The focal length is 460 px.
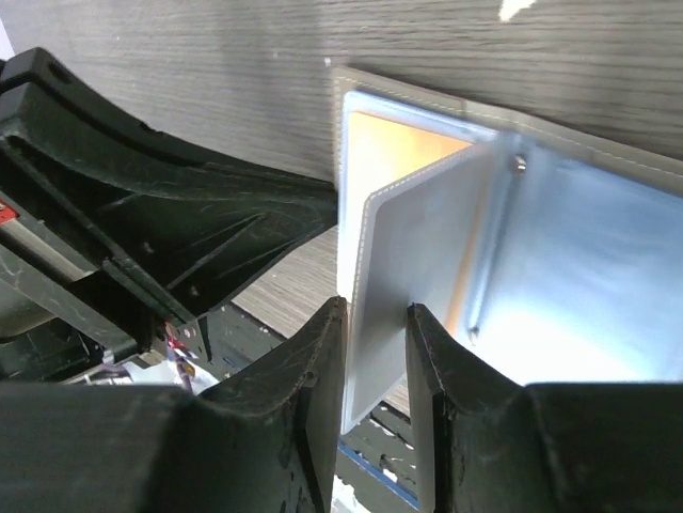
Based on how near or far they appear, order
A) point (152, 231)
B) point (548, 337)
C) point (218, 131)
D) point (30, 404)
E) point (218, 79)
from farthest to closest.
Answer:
1. point (218, 131)
2. point (218, 79)
3. point (152, 231)
4. point (548, 337)
5. point (30, 404)

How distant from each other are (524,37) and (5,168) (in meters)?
0.149

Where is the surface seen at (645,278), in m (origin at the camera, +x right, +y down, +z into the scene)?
(0.087, 0.006, 0.123)

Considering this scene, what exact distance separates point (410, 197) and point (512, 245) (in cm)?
5.5

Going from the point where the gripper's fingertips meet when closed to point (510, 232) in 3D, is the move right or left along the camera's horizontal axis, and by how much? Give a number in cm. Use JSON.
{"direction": "right", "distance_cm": 4.6}

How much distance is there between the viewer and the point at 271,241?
20.3 cm

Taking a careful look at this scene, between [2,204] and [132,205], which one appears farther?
[132,205]

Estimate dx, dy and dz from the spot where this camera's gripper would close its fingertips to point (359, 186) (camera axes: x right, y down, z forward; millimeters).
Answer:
(-4, -46, 38)

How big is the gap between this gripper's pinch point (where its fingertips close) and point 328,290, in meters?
0.105

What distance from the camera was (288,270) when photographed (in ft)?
0.904

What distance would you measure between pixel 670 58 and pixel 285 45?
0.491 feet

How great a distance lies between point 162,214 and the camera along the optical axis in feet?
0.577

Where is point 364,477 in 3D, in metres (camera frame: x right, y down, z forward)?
(0.016, 0.145, 0.301)

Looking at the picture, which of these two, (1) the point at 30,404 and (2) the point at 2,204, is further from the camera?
(2) the point at 2,204

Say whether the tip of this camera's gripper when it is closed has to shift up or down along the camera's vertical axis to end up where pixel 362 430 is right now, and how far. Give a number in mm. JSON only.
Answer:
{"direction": "down", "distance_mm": 90}

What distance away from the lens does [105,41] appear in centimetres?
34.1

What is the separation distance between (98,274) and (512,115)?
15.1 centimetres

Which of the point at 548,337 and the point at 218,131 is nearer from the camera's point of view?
the point at 548,337

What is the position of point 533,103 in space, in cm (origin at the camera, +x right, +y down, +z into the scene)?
(5.7, -4.6, 13.2)

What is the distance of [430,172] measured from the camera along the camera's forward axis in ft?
0.394

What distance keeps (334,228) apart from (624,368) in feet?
0.453

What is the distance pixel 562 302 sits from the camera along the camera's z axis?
14.5 cm

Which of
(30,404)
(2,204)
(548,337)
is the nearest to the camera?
(30,404)

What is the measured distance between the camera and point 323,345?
104mm

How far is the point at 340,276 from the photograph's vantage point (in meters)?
0.231

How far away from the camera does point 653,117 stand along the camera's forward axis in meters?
0.110

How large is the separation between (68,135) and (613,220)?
0.526 feet
